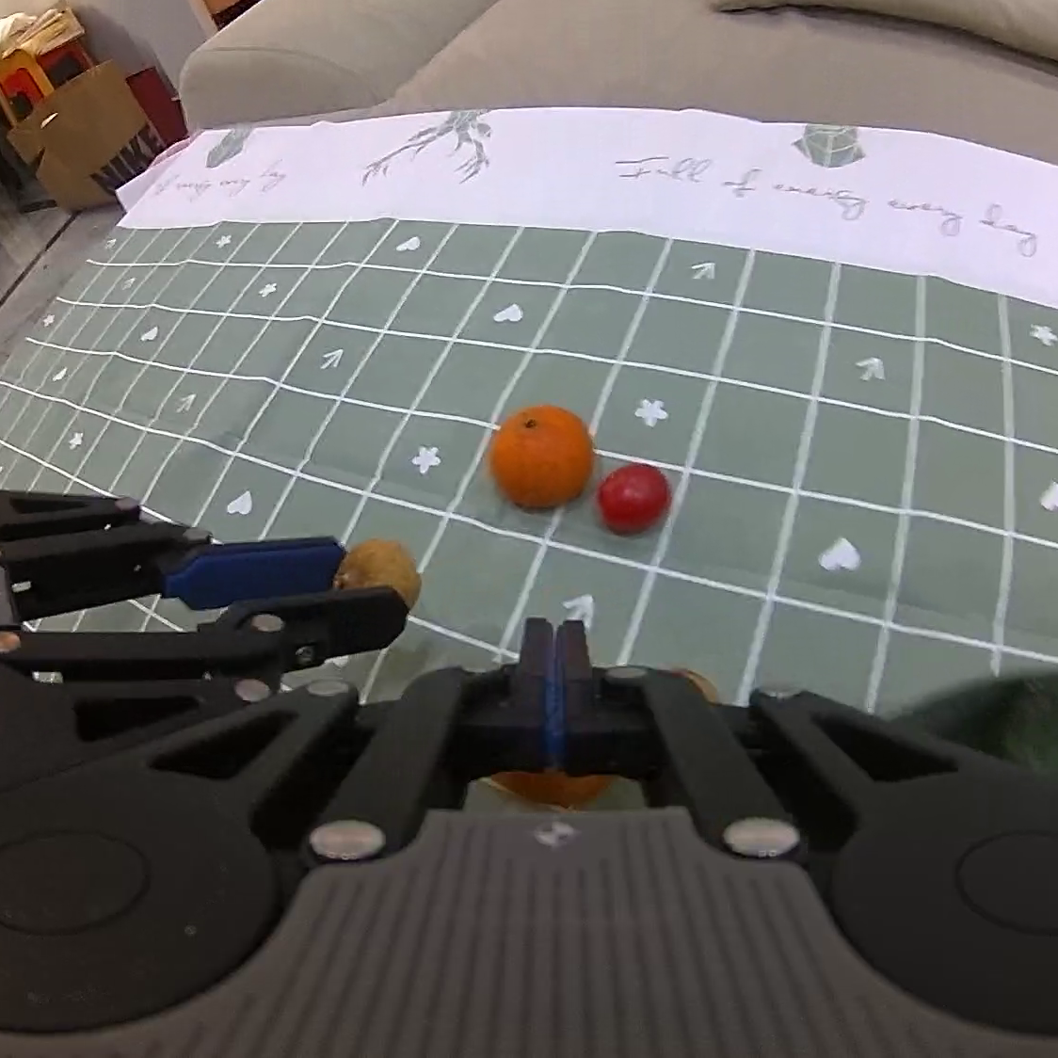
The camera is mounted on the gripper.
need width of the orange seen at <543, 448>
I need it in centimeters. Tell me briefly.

My estimate is 4 centimeters.

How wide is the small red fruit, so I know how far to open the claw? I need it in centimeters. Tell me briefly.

Just about 3 centimeters.

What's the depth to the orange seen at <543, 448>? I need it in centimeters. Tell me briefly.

The orange seen at <543, 448> sits about 29 centimeters away.

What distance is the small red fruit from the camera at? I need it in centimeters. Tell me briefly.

28 centimeters from the camera.

